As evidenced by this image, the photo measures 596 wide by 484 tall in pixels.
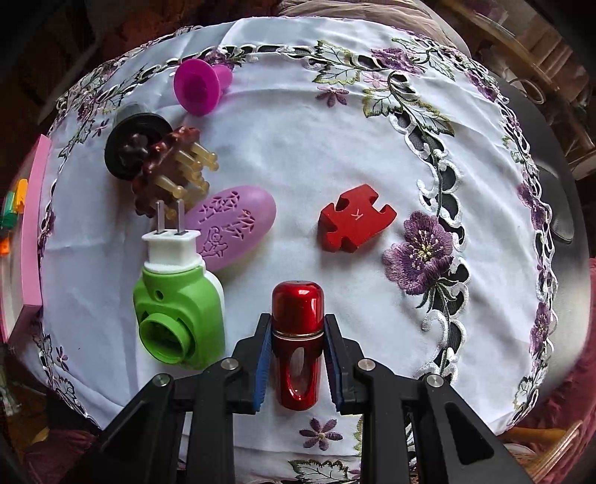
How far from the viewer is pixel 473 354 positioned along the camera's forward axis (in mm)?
127

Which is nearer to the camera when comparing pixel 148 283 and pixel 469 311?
pixel 148 283

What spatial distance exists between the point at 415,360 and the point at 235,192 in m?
0.16

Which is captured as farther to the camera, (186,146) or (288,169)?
(288,169)

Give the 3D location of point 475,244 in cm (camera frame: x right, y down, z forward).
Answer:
(14.1, -1.2, 13.9)

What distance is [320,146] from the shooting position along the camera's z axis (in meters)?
0.15

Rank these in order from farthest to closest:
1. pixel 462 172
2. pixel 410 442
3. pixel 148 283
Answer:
pixel 462 172 → pixel 410 442 → pixel 148 283

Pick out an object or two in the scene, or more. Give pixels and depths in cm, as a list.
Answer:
- purple oval case (233, 227): 11.9 cm

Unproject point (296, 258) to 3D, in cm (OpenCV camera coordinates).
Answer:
(0.0, -0.1, 14.1)

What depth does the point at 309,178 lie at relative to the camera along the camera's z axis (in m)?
0.15

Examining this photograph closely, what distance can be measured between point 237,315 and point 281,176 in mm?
96

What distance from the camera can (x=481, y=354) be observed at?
0.13m

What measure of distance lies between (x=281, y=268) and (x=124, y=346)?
5.42 inches

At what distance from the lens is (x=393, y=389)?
0.06 m

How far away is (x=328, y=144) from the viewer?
0.15m

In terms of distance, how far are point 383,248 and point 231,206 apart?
97mm

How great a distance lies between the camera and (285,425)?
0.405ft

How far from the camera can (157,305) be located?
0.09 metres
